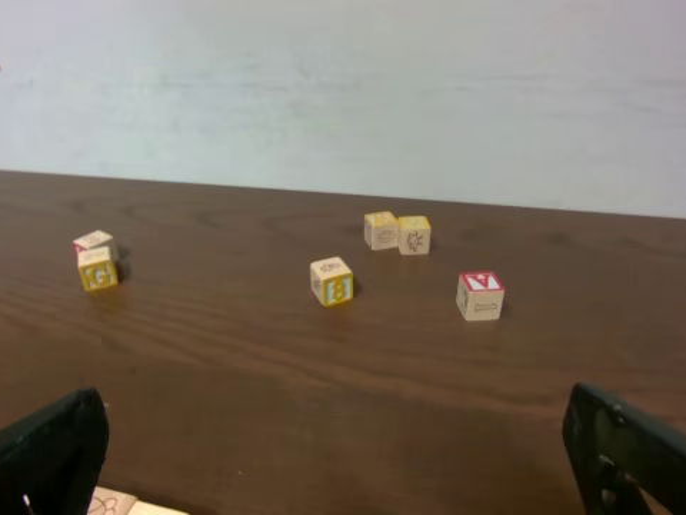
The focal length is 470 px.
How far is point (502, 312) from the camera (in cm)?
39.5
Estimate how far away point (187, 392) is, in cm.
33.1
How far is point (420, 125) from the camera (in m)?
0.559
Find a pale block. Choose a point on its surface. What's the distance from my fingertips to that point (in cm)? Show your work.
Where the fingertips would meet: pixel (325, 426), depth: about 9.5 cm
Pale block: pixel (382, 228), depth: about 48.2 cm
Forward = object depth - fingertip depth = 48.2 - 9.5 = 38.7 cm
Right of the fingertips: about 5.9 cm
Down from the fingertips: about -6.3 cm
Straight-line distance = sqrt(forward^2 + right^2 + down^2) = sqrt(38.7^2 + 5.9^2 + (-6.3)^2) = 39.7 cm
